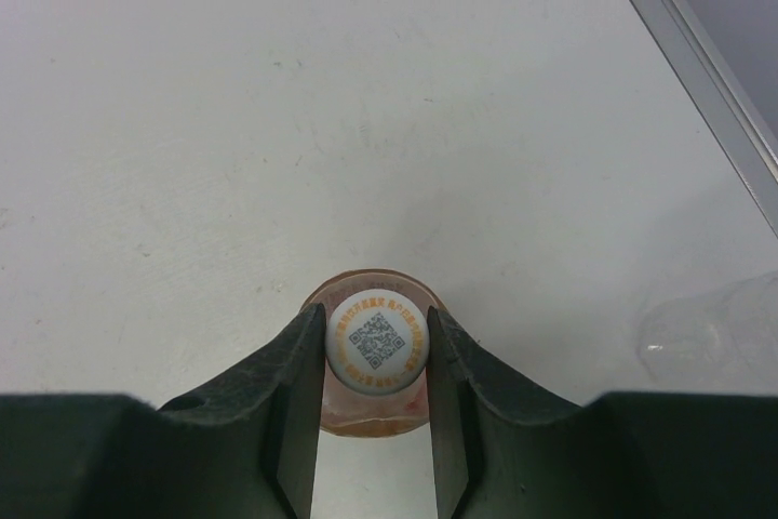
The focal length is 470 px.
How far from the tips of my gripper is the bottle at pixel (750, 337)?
It's 0.184 meters.
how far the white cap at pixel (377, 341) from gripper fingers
Approximately 0.021 meters.
